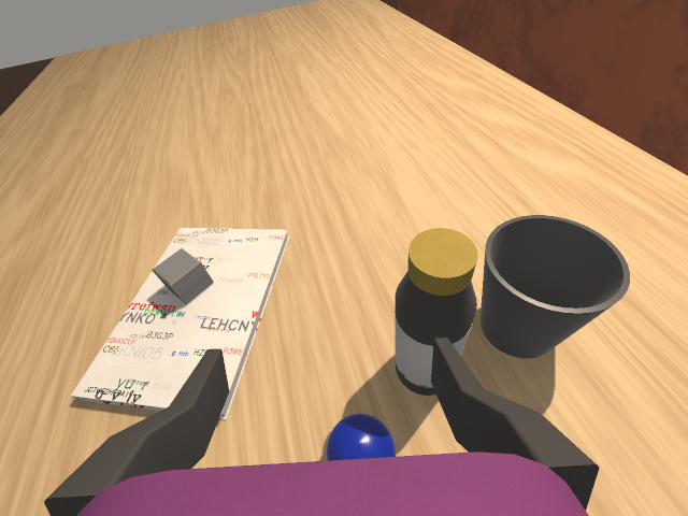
depth separation the ball located at [360, 439] to the block located at [183, 275] (mm) = 94
the cup located at [547, 276] depth from viewpoint (mm) = 241
distance camera to the book located at [186, 331] (mm) = 273
more remote of pixel [36, 506] and the bottle located at [433, 303] = pixel [36, 506]
camera range to pixel [646, 126] (mm) = 473
distance from camera to pixel [569, 59] (mm) = 559
